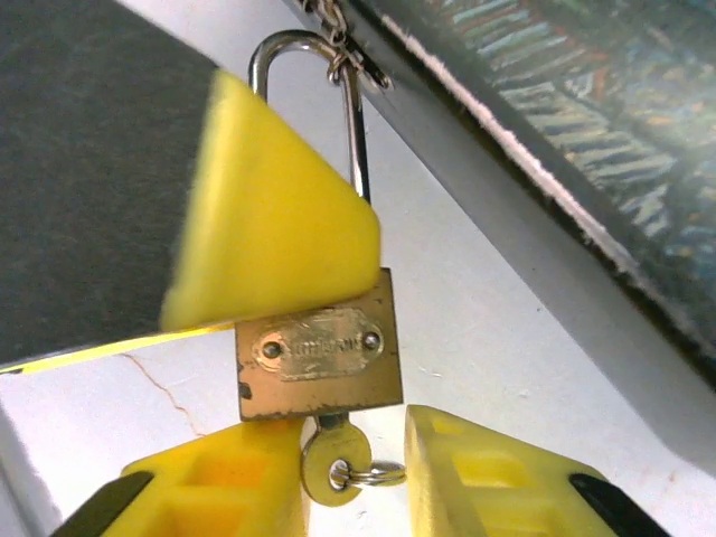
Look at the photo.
### How much more depth does the surface at (90, 414) have than the surface at (609, 373)? Round it. Tell me briefly.
Roughly 7 cm farther from the camera.

### How much more depth does the surface at (641, 406) have than the surface at (250, 236)? Round it. Tell me briefly.
Roughly 5 cm farther from the camera.

### How much more depth does the surface at (82, 429) have than the surface at (628, 480)? Round it. Tell me briefly.
Roughly 7 cm farther from the camera.

